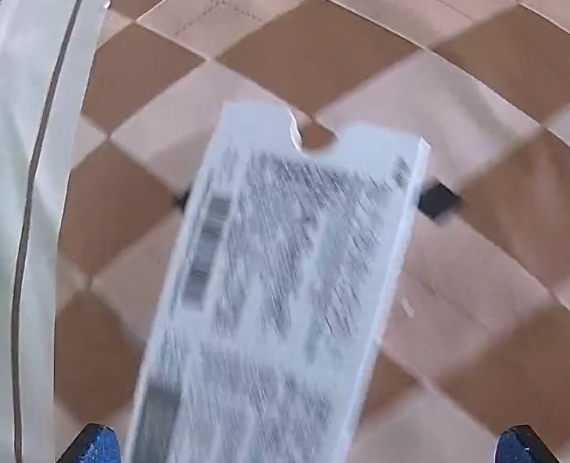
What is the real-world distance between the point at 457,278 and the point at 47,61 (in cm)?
20.5

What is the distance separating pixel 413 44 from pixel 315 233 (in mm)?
83

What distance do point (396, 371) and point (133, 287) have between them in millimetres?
95

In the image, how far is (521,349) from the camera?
0.127 metres

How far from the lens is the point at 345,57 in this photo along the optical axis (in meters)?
0.160

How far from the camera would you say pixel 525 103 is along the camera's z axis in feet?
0.471

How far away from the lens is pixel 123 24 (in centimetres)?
18.7

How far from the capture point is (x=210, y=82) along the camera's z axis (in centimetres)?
16.9

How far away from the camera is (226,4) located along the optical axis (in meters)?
0.177

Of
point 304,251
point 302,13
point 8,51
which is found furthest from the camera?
point 8,51

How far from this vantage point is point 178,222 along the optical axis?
158 millimetres

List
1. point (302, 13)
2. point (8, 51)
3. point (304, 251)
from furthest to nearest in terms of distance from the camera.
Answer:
1. point (8, 51)
2. point (302, 13)
3. point (304, 251)

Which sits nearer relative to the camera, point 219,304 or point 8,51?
point 219,304

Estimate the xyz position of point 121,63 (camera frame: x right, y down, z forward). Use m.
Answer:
(-0.070, -0.074, 0.181)

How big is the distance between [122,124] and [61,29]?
80 millimetres

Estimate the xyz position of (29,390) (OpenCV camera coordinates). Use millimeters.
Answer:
(-105, 61, 158)

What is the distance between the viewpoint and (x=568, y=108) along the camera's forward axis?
0.140 metres

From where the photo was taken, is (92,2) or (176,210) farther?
(92,2)

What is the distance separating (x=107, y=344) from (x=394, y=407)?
10.3 cm

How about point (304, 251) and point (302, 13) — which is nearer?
point (304, 251)

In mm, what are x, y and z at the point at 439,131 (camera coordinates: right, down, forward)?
(52, -35, 147)

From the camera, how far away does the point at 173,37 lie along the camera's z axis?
0.584 feet

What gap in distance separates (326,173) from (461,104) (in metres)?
0.056
